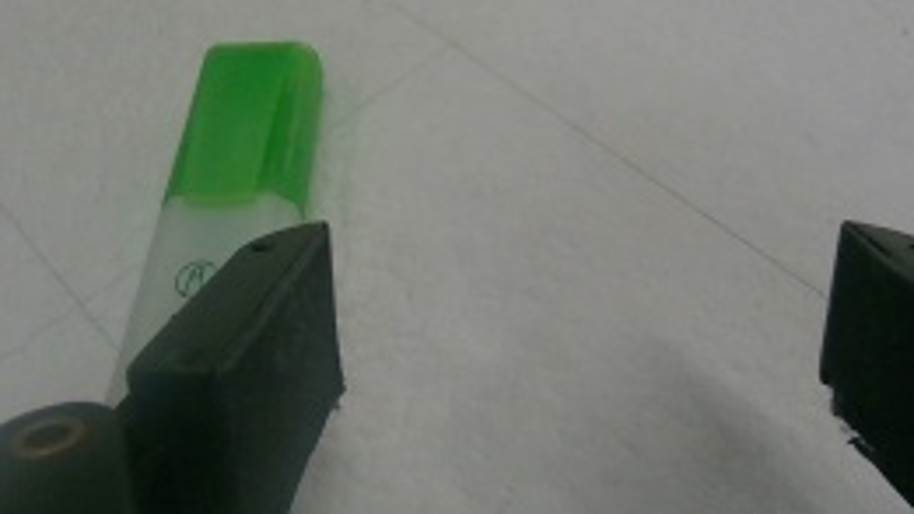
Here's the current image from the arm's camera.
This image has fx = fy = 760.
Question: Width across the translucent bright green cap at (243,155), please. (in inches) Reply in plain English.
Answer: roughly 1 inch

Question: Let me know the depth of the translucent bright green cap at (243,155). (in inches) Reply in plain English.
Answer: The camera is 5 inches from the translucent bright green cap at (243,155).

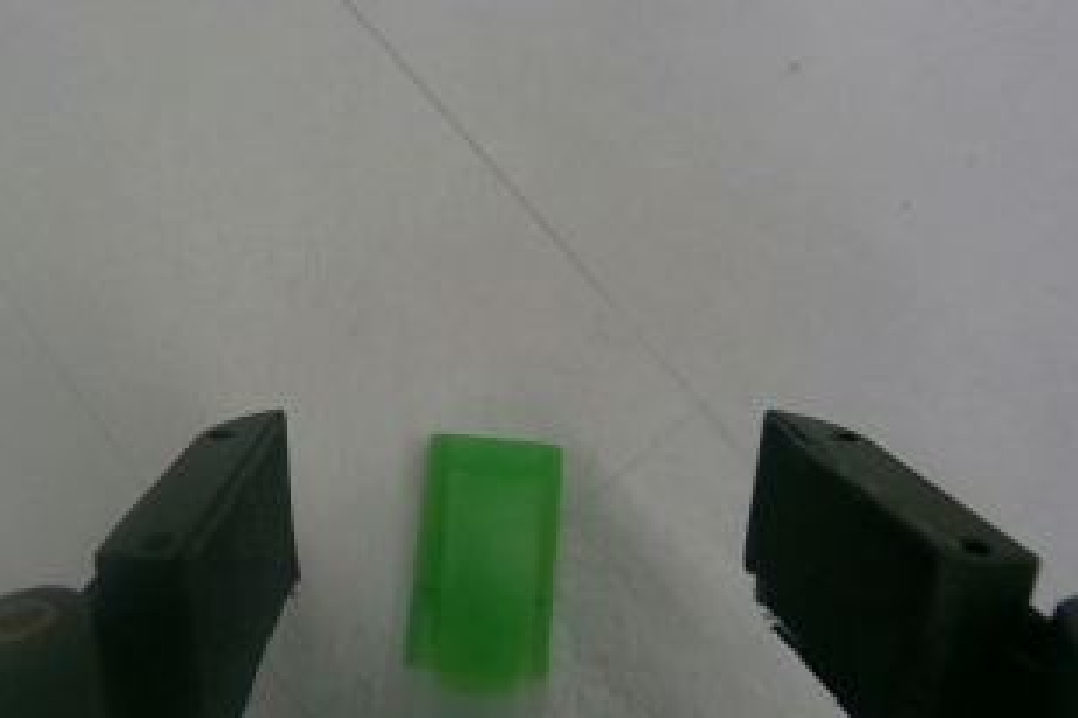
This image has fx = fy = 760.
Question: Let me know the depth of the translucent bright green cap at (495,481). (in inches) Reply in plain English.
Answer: The camera is 5 inches from the translucent bright green cap at (495,481).

